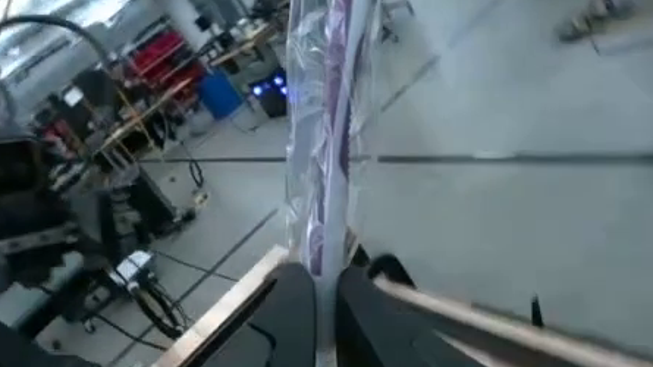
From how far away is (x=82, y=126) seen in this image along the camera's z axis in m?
5.011

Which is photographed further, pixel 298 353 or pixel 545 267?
pixel 545 267

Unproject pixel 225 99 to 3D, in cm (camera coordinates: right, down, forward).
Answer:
(-125.1, -103.1, 578.4)

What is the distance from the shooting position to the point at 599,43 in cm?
292.5

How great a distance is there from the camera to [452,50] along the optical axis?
4.135 metres

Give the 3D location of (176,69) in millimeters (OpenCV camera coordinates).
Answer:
(-1758, -1329, 5467)

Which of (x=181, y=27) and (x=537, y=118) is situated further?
(x=181, y=27)

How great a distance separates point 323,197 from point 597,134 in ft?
8.009

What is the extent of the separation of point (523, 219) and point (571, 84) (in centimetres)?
106.2

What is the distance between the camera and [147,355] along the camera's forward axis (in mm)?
2525

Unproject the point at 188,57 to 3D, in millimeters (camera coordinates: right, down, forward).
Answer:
(-1625, -1469, 5500)

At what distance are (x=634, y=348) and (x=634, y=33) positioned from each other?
6.842ft

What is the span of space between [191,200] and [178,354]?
12.059 feet

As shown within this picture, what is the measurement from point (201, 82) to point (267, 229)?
3095 mm

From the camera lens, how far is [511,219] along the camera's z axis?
207.3cm

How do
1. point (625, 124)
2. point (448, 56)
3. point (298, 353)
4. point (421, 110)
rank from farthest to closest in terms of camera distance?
point (448, 56) → point (421, 110) → point (625, 124) → point (298, 353)

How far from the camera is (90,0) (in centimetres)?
498.5

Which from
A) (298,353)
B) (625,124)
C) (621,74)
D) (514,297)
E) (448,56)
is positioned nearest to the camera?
(298,353)

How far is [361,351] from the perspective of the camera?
7.2cm

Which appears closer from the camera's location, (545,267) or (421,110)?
(545,267)

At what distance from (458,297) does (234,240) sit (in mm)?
1852

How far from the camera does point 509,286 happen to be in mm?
1771

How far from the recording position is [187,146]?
5.814 m
